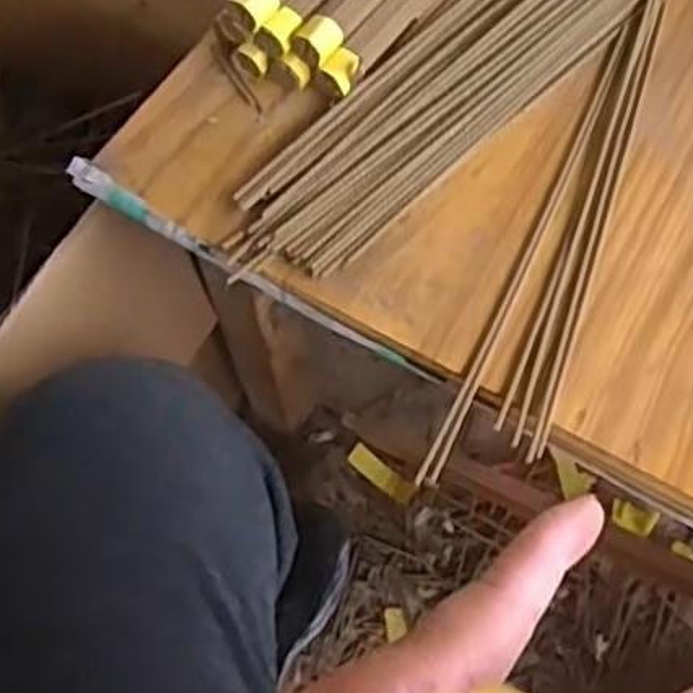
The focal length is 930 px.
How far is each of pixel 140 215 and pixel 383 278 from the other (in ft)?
0.471

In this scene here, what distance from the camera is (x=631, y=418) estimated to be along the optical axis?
0.456m

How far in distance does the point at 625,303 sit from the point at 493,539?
1.403 ft

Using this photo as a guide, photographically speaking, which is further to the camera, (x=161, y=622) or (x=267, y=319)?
(x=267, y=319)

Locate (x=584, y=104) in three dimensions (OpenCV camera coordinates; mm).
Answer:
(142, -144, 535)

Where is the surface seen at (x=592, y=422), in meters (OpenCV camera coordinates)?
(0.123, 0.037, 0.457)

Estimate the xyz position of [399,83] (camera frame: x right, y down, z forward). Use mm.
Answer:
(32, -157, 543)

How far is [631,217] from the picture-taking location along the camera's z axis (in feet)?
1.648

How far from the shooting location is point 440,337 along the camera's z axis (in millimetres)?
483

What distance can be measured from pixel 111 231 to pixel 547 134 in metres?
0.277

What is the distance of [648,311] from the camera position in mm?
479

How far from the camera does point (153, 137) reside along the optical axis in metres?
0.548

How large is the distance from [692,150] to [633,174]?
1.57 inches

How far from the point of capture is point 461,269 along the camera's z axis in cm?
49.7

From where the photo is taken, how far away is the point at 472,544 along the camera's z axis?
858 mm

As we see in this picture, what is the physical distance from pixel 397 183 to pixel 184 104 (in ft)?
0.463

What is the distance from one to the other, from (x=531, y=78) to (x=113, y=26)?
13.86 inches

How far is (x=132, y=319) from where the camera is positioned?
0.654 meters

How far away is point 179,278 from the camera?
2.217 ft

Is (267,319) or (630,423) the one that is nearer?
(630,423)
